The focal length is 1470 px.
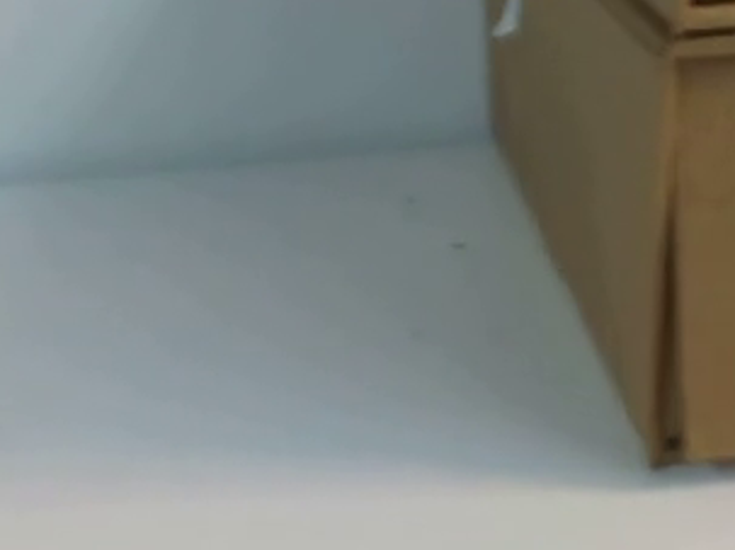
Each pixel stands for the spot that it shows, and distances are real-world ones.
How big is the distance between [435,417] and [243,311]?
12.2cm

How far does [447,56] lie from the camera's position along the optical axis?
0.75 metres

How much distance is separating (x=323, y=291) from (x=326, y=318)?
24 millimetres

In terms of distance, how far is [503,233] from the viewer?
0.66 m

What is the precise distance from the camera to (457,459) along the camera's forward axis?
19.32 inches

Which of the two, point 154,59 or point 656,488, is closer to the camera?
point 656,488

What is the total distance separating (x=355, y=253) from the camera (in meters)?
0.65

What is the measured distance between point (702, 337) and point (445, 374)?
12.0 cm

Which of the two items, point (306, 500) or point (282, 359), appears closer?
point (306, 500)

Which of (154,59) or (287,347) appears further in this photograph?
(154,59)

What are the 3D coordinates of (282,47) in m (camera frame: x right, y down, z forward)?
(-0.043, -0.115, 0.741)

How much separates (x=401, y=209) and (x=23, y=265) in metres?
0.18

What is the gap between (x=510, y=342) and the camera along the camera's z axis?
1.845 ft

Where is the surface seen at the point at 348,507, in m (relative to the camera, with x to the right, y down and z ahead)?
(-0.006, 0.074, 0.469)

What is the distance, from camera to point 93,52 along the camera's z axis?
735 mm

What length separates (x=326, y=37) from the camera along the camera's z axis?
74.1cm

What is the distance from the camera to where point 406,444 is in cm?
50.1

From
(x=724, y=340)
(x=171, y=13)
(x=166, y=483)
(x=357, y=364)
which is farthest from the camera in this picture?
(x=171, y=13)

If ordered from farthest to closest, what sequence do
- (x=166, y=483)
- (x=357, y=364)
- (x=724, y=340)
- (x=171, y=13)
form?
(x=171, y=13) > (x=357, y=364) > (x=166, y=483) > (x=724, y=340)

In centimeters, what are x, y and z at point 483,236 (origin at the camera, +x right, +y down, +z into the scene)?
(5.2, -1.7, 65.7)

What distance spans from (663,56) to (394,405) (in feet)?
0.55

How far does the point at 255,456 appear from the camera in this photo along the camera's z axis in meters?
0.50

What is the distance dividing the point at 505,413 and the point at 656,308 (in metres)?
0.08
